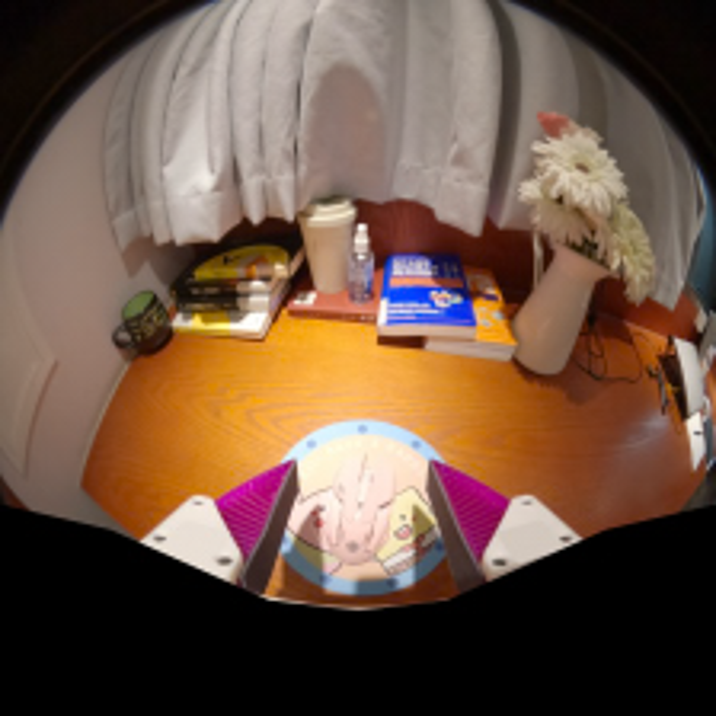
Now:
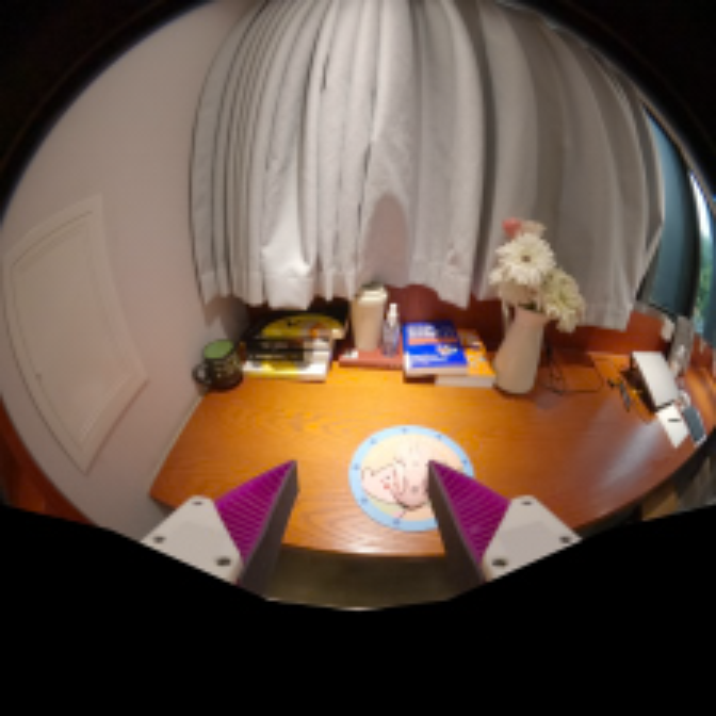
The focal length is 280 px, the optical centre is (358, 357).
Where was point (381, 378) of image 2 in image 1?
[347, 336]
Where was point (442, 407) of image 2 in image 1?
[433, 389]
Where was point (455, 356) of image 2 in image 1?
[458, 309]
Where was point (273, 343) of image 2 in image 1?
[203, 288]
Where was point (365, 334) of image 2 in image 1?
[324, 269]
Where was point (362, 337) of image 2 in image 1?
[321, 274]
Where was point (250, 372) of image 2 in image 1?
[180, 327]
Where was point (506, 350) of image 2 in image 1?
[536, 308]
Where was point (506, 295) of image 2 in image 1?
[547, 223]
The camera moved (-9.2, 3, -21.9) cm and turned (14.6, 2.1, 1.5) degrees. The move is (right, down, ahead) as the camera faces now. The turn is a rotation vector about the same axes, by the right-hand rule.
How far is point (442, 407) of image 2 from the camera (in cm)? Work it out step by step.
Match in image 1: (433, 389)
Lens distortion: small
With the camera's turn undone = (433, 389) rotated by (-14.6, -2.1, -1.5) degrees = (428, 462)
Shift in y = 462 − 407 = 55 px
Pixels from centre = 462 − 357 = 105 px
Depth = (focal length × move down − pixels from centre × move ahead) ÷ shift = (280 × 3 − 105 × (-21.9)) ÷ 55 = (840 − (-2299.5)) ÷ 55 = 3139.5 ÷ 55 = 57.1 cm
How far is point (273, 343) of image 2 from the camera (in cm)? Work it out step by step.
Match in image 1: (203, 288)
Lens distortion: too large to triangulate
Depth ≈ 67.3 cm
